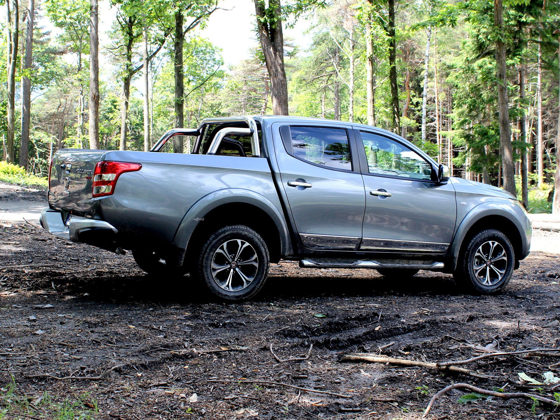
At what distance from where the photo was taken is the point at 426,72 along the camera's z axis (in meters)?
33.9

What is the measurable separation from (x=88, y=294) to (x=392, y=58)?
67.3 feet

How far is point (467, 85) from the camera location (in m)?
27.3

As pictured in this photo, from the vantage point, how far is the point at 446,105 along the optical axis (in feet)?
168

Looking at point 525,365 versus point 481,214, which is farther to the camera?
point 481,214

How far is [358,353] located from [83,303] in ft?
9.07

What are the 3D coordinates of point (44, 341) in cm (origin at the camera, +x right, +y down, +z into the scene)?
(-174, 98, 371)

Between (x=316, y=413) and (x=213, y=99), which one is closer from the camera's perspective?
(x=316, y=413)

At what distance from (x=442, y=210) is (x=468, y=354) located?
252 centimetres

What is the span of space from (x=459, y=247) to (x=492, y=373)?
2.89 meters

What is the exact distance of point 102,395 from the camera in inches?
112

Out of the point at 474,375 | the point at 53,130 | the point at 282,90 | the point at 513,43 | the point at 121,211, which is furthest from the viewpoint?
the point at 53,130

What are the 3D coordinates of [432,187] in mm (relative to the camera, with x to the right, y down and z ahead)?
(1837, -272, 5963)

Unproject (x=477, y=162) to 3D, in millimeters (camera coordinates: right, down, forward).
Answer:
(10600, -2539, 26462)

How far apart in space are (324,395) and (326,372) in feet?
1.28

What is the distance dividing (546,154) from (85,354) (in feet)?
170

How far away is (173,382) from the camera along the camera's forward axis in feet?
10.2

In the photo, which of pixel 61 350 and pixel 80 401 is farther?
pixel 61 350

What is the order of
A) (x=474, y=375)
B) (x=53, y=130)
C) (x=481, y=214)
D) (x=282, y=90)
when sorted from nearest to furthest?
(x=474, y=375)
(x=481, y=214)
(x=282, y=90)
(x=53, y=130)

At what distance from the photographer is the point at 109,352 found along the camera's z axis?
354 centimetres

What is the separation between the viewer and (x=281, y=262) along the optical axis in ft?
27.7

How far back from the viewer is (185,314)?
4.65 meters

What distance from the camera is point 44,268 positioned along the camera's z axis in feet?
21.0
